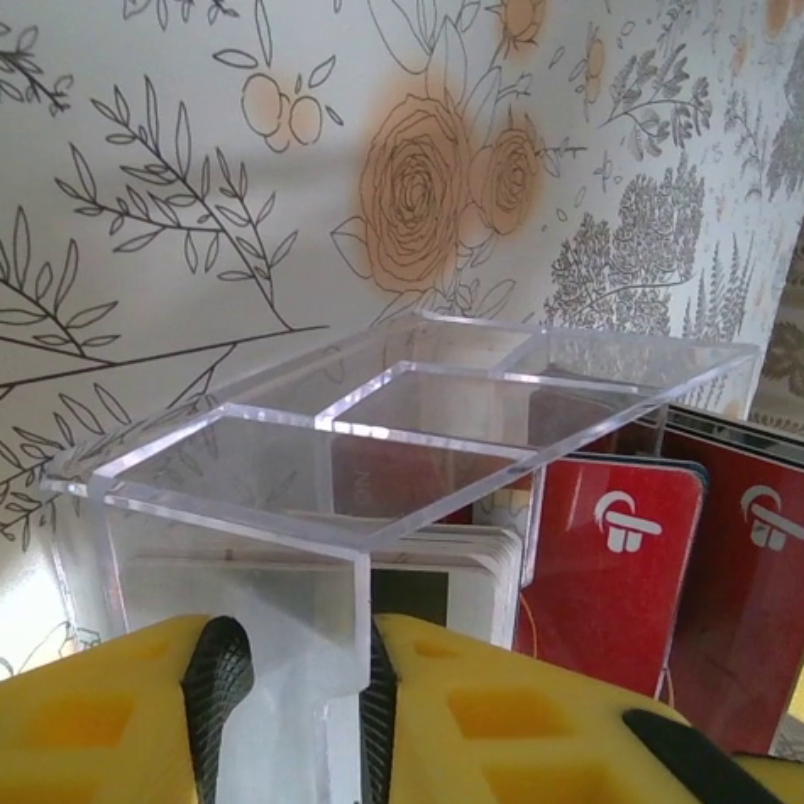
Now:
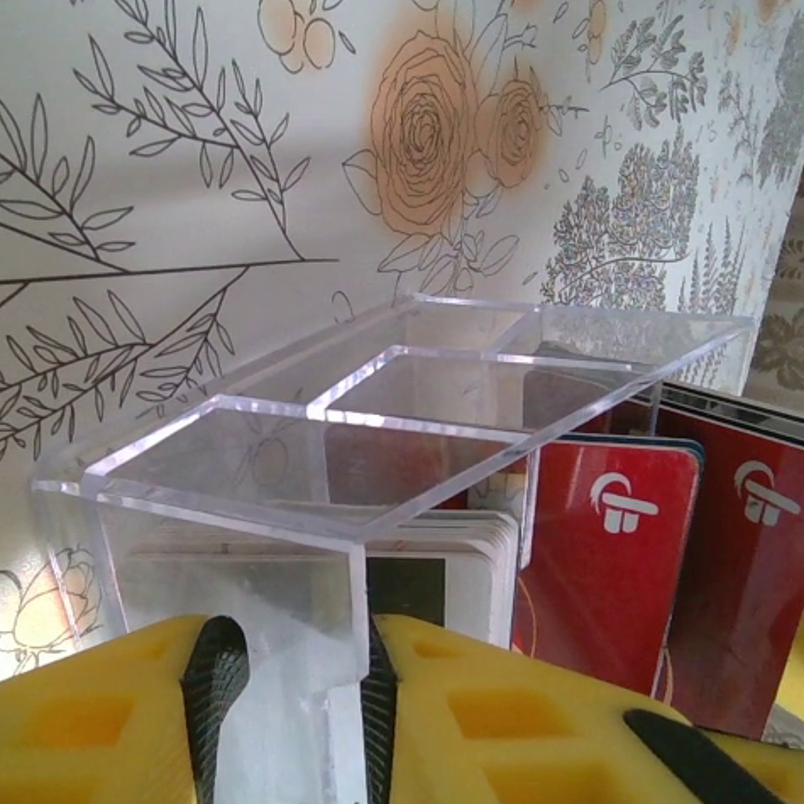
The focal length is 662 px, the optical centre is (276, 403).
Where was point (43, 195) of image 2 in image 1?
[26, 301]
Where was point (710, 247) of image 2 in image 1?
[716, 266]
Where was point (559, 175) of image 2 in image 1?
[557, 215]
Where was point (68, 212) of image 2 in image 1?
[52, 314]
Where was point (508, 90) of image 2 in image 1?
[502, 140]
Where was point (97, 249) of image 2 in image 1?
[82, 346]
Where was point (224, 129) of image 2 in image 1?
[209, 215]
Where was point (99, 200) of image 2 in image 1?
[83, 299]
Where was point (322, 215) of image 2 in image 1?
[311, 285]
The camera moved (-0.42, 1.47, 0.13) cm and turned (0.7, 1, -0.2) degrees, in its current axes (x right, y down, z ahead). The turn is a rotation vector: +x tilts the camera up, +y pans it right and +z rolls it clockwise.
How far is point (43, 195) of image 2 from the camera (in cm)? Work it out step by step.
Match in image 1: (26, 301)
Lens distortion: small
Without the rotation = (26, 301) rotated by (-0.7, -1, 0.2) degrees = (14, 308)
Parallax in y = 308 - 195 = 113 px
Pixels from centre = 308 - 403 = -95 px
Depth = (focal length * move down - pixels from centre * move ahead) / parallax = (662 * 1.47 - (-95) * 0.13) / 113 = (973.14 - (-12.35)) / 113 = 985.49 / 113 = 8.7 cm
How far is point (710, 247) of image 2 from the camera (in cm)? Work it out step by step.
Match in image 1: (716, 266)
Lens distortion: small
Without the rotation = (716, 266) rotated by (-0.7, -1, 0.2) degrees = (699, 277)
Parallax in y = 277 - 247 = 30 px
Pixels from centre = 277 - 403 = -126 px
Depth = (focal length * move down - pixels from centre * move ahead) / parallax = (662 * 1.47 - (-126) * 0.13) / 30 = (973.14 - (-16.38)) / 30 = 989.52 / 30 = 33.0 cm
